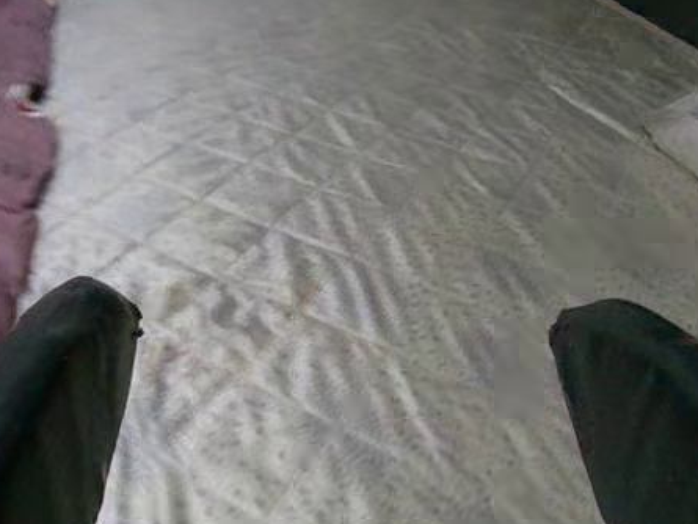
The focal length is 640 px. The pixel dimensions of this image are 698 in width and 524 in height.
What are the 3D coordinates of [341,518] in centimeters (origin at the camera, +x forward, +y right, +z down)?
(44.2, -0.6, 18.2)

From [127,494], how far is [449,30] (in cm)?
102.3

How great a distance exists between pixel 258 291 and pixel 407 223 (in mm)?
199

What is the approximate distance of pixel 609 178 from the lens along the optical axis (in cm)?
84.4

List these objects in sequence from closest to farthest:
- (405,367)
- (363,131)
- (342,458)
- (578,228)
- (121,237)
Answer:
(342,458) < (405,367) < (121,237) < (578,228) < (363,131)

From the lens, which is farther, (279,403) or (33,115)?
(33,115)

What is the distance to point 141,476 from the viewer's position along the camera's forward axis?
451 millimetres

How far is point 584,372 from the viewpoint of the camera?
96mm

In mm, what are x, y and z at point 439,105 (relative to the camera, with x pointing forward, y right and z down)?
(957, 133, -228)

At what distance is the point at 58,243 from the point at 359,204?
0.335 meters

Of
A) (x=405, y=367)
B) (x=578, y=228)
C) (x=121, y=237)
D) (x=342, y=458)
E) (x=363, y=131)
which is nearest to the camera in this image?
(x=342, y=458)

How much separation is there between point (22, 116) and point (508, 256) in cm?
62.4

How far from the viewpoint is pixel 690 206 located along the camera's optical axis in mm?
811

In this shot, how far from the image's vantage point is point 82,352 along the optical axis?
0.076 m

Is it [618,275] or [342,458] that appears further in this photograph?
[618,275]

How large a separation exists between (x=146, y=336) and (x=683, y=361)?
0.529 meters

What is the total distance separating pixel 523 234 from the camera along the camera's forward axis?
0.725 metres

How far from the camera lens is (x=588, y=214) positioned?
2.538 ft

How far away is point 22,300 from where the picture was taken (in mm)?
572

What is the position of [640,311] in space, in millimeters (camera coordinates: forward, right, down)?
(89, 40, 7)

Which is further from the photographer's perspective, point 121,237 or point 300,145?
point 300,145

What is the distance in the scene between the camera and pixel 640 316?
8.8cm

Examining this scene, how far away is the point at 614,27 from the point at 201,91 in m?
0.820
